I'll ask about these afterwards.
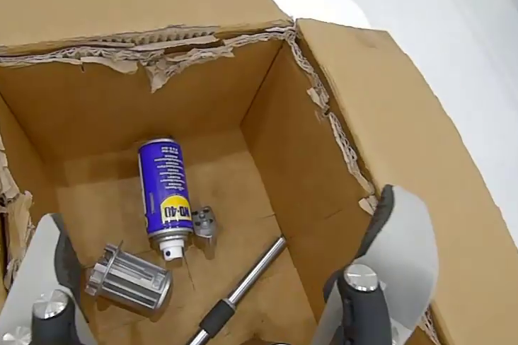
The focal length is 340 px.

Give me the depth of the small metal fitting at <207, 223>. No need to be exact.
343mm
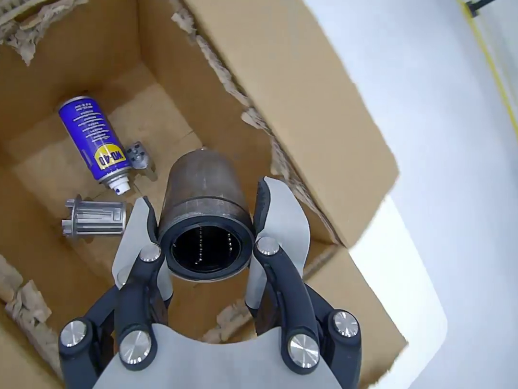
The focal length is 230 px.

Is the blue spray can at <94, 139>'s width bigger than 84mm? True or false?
False
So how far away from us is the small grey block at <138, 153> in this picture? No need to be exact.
297mm
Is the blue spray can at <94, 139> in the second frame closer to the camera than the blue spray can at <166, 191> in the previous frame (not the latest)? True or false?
True
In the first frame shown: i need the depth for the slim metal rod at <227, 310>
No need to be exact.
318mm
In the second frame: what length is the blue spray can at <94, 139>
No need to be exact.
120mm
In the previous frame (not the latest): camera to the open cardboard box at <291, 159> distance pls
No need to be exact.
327mm
